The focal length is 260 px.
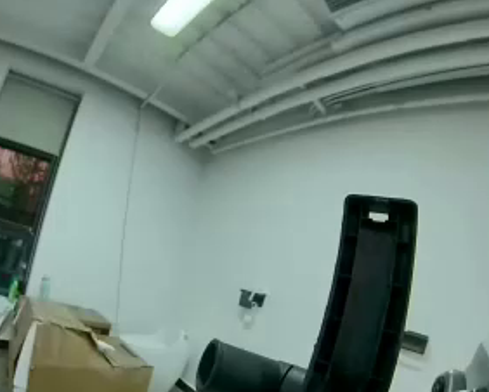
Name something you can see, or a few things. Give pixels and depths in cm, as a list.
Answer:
- nozzle (364,311): 14.7 cm

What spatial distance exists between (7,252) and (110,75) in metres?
1.928

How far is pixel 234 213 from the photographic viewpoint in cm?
257.7

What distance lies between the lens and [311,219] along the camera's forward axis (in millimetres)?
2083

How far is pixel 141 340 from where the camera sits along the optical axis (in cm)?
175.0

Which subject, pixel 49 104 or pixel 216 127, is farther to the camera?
pixel 216 127

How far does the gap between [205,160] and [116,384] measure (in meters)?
2.610

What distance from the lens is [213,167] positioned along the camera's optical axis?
3.083 meters

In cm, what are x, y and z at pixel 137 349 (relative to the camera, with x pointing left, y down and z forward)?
(71.2, 110.0, 156.3)

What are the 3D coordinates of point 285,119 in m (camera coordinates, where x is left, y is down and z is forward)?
(-0.389, -0.712, 2.664)

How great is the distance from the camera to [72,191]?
2031 mm

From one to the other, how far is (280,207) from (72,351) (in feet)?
6.179

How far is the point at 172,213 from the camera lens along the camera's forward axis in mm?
2765

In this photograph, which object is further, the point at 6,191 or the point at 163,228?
the point at 163,228

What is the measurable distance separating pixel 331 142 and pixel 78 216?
220.4cm

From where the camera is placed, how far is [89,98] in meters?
2.315

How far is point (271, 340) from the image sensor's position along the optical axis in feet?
5.844
